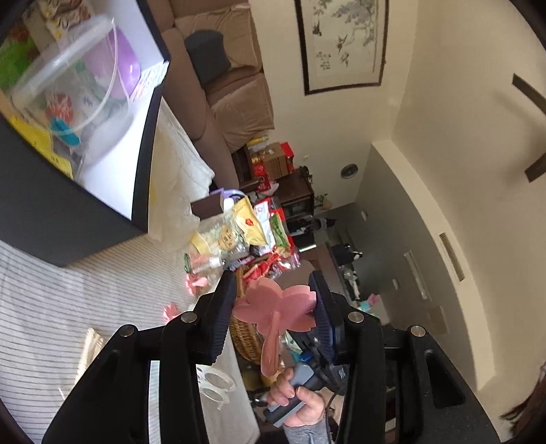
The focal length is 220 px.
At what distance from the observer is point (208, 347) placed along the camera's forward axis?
0.063m

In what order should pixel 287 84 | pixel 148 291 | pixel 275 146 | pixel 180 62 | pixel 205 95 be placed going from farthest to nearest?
pixel 275 146, pixel 287 84, pixel 205 95, pixel 180 62, pixel 148 291

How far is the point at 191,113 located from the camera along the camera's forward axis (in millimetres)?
944

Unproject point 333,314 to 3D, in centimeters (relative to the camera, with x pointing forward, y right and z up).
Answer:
(7.5, 2.3, -3.5)

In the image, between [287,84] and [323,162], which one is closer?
[287,84]

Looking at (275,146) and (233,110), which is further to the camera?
(275,146)

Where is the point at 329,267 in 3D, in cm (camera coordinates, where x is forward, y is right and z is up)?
(215.6, 58.1, -47.4)

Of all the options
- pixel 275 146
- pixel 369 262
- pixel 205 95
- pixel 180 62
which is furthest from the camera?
pixel 369 262

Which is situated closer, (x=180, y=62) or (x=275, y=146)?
(x=180, y=62)

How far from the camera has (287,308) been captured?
0.093 m

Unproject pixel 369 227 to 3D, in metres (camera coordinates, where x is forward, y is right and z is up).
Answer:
(3.800, 1.818, -0.101)

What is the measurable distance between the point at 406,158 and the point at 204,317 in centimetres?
335.9

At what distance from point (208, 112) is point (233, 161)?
0.600 m

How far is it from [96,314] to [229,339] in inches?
14.89

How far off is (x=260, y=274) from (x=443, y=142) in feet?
8.361

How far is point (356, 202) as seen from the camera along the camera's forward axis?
402.5cm

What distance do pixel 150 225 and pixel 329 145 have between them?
274.7 centimetres

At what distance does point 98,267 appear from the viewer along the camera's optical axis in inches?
6.79

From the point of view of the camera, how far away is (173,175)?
37.3 centimetres

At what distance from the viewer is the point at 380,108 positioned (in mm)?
2237

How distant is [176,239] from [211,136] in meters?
1.004

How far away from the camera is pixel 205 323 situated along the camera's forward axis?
0.071 m

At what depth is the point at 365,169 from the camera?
129.89 inches
